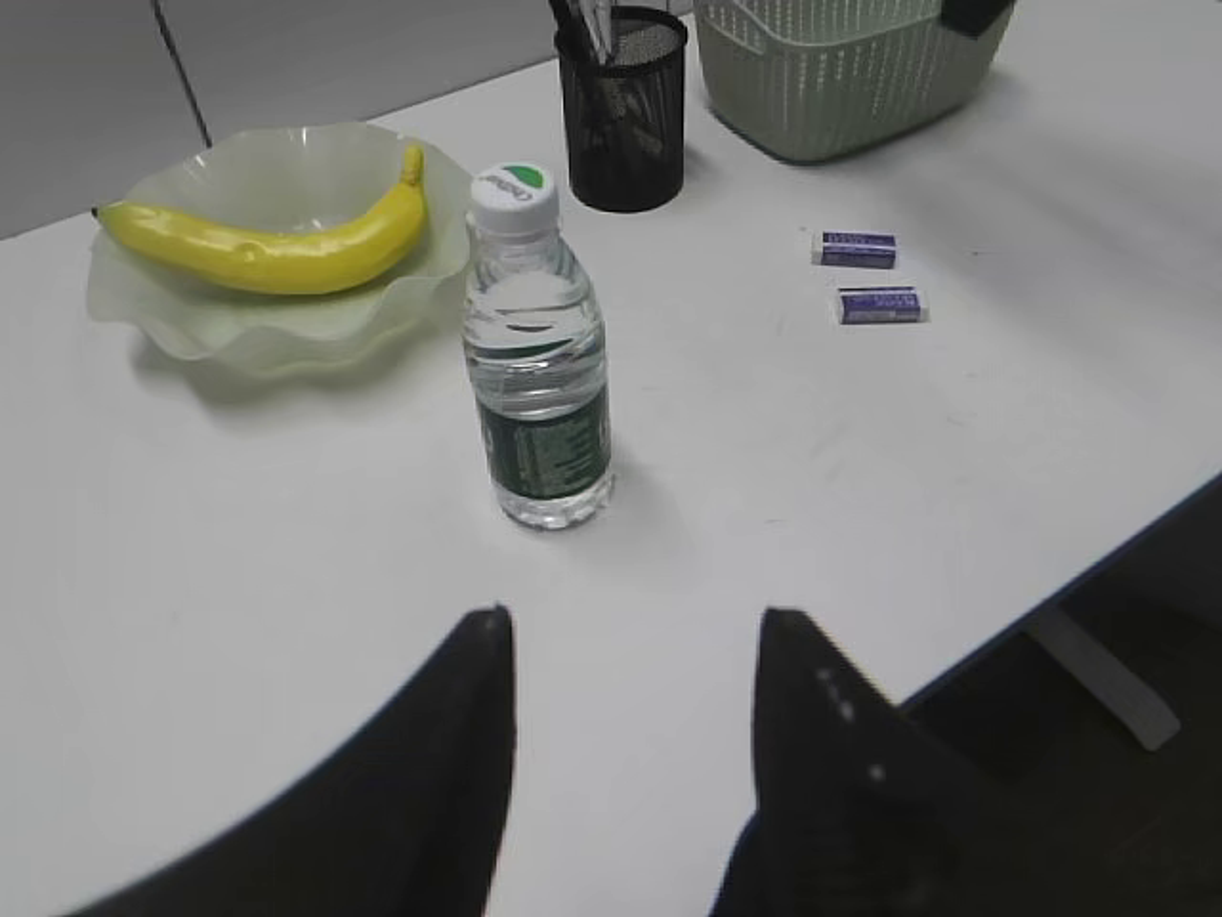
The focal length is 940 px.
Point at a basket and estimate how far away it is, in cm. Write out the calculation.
Pixel: (816, 81)
Edge pixels: (705, 81), (980, 81)
Apparent size = 980 - 705 = 275 px
Physical size ≈ 18.7 cm
Distance from the camera = focal length × physical size / apparent size = 940 × 18.7 / 275 = 63.9 cm
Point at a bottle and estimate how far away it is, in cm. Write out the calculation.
Pixel: (531, 323)
Edge pixels: (464, 350), (604, 342)
Apparent size = √((604 - 464)² + (350 - 342)²) = 140 px
Physical size ≈ 5.5 cm
Distance from the camera = focal length × physical size / apparent size = 940 × 5.5 / 140 = 36.9 cm
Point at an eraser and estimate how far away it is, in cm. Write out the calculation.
Pixel: (842, 249)
Edge pixels: (814, 251), (896, 251)
Apparent size = 896 - 814 = 82 px
Physical size ≈ 4.7 cm
Distance from the camera = focal length × physical size / apparent size = 940 × 4.7 / 82 = 53.9 cm
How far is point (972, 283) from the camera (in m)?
0.545
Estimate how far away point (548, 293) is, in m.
0.349
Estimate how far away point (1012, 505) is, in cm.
43.4
